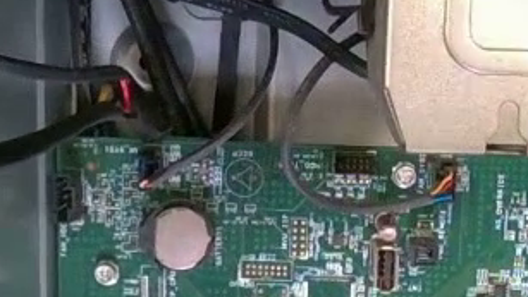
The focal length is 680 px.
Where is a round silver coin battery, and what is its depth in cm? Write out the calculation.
Pixel: (176, 237)
Edge pixels: (141, 236), (214, 236)
Span in pixels = 214 − 141 = 73 px
Physical span ≈ 2.3 cm
Depth = focal length × physical span / span in pixels = 680 × 2.3 / 73 = 21.4 cm
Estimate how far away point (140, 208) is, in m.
0.22
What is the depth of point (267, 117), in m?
0.22
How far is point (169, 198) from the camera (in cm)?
21.6
